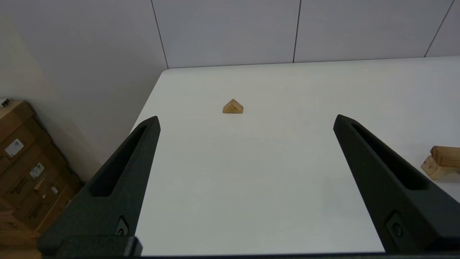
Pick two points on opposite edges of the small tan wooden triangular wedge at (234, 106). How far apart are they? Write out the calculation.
Actual span ≈ 4.2 cm
Opposite edges: (224, 106), (242, 106)
Span in the image = 242 - 224 = 18 px
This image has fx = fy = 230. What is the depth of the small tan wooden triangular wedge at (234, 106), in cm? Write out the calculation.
Depth = focal length × actual span / span in the image = 230 × 4.2 / 18 = 53.7 cm
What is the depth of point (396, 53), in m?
0.71
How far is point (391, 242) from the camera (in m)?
0.08
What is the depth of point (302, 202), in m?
0.36
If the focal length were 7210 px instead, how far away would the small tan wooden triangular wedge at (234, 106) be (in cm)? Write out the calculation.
Depth = focal length × actual span / span in the image = 7210 × 4.2 / 18 = 1682.3 cm
